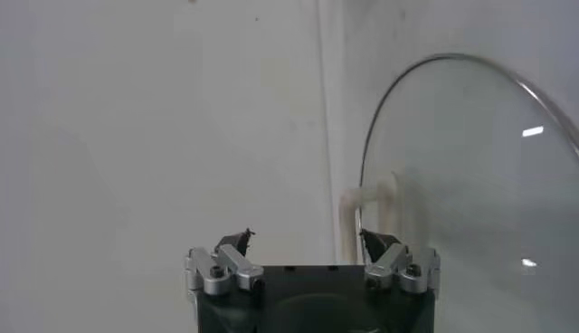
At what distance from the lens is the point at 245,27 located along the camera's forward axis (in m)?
0.575

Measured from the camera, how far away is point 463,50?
206 mm

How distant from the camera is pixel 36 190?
494 mm

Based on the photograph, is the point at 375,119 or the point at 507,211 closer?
the point at 507,211

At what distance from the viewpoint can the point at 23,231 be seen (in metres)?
0.484

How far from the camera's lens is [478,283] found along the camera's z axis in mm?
200

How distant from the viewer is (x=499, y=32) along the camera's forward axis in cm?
17.3

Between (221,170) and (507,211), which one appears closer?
(507,211)

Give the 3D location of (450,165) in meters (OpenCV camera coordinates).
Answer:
(0.122, -0.005, 0.227)

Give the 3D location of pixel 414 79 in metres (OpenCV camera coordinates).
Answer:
(0.114, -0.084, 0.270)

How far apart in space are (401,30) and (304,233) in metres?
0.374

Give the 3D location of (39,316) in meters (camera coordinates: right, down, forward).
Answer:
(-0.400, 0.231, 0.474)

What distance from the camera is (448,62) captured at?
8.78 inches

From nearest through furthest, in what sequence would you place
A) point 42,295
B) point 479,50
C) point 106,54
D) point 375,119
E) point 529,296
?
point 529,296
point 479,50
point 375,119
point 42,295
point 106,54

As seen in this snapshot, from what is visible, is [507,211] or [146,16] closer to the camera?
[507,211]

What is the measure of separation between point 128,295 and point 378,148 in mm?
466

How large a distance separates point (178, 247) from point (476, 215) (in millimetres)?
463

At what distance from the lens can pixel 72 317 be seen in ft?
1.578

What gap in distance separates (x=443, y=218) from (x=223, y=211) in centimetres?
38.7

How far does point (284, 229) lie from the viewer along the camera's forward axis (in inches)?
21.60

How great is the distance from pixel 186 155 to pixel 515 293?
49.5cm

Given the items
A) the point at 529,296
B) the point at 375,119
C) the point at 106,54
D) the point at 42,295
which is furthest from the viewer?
the point at 106,54

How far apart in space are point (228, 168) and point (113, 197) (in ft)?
0.660
